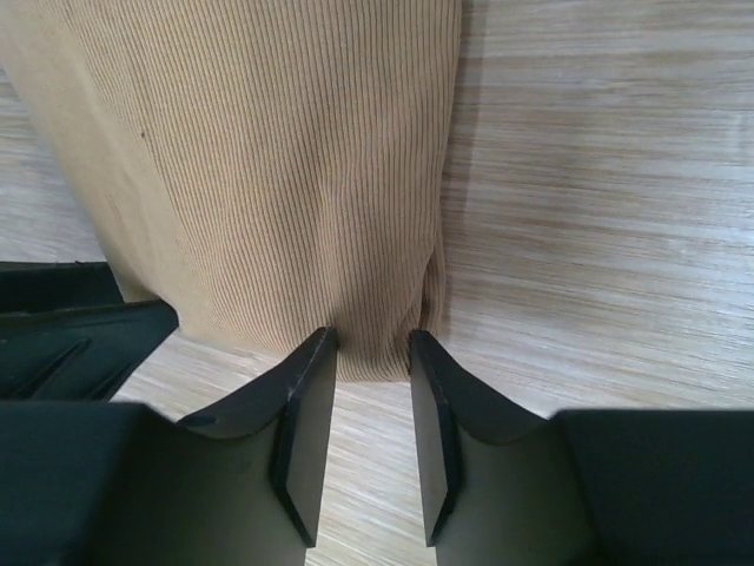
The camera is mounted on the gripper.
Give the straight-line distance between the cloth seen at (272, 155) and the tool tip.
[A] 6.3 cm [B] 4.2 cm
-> [A] 6.3 cm
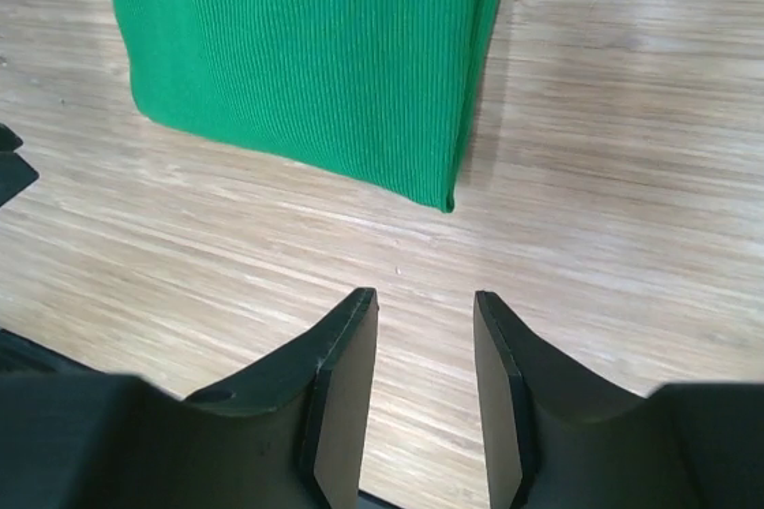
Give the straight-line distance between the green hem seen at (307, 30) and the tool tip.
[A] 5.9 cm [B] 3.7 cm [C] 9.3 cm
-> [C] 9.3 cm
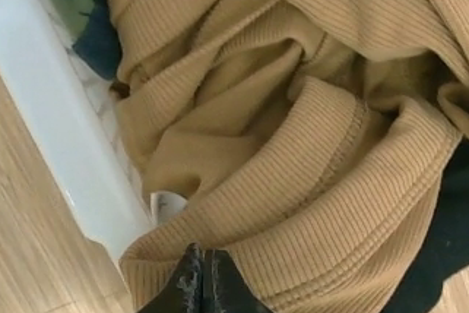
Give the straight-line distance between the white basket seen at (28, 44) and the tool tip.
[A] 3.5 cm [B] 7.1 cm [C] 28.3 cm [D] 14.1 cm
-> [B] 7.1 cm
